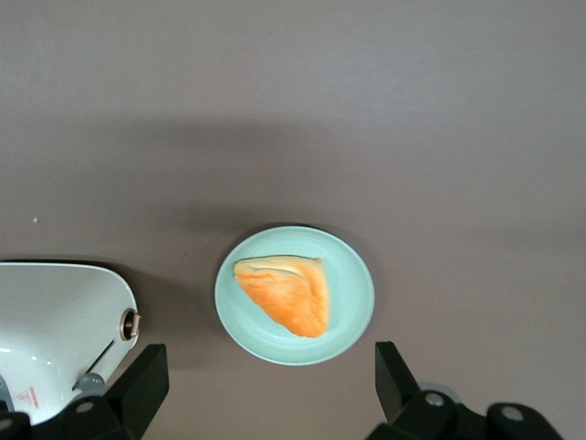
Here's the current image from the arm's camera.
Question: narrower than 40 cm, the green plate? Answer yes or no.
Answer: yes

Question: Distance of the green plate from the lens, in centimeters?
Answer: 48.1 cm

